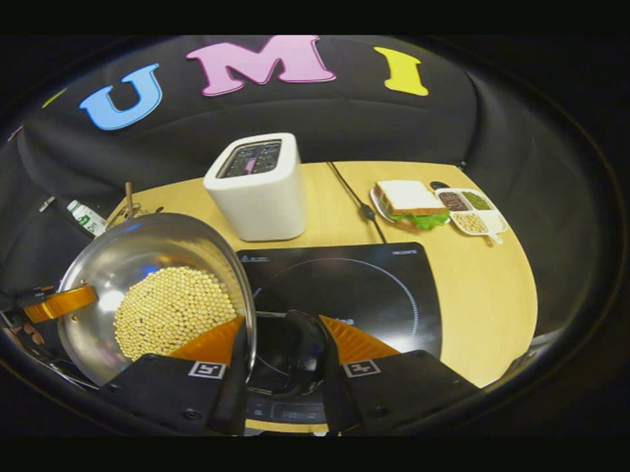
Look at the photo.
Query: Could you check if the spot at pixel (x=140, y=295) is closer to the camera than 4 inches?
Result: nope
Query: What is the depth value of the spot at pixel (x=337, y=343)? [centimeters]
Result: 9.3 centimeters
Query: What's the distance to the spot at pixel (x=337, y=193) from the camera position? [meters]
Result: 0.411 meters
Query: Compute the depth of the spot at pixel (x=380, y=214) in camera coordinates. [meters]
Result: 0.347 meters
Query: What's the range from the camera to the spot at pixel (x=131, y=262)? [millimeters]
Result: 161 millimeters
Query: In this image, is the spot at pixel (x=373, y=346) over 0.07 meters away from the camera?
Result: yep
